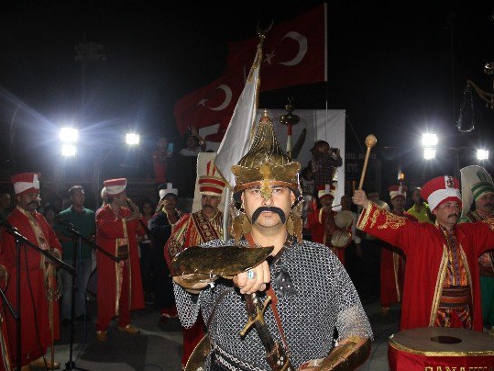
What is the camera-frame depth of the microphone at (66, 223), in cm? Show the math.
Opposite edges: (56, 216), (75, 230)
Real span across the line of sight ≈ 25.5 cm
Span in pixels = √((75 − 56)² + (230 − 216)²) = 24 px
Focal length ≈ 470 px
Distance from the camera = focal length × real span ÷ span in pixels = 470 × 25.5 ÷ 24 = 499.4 cm
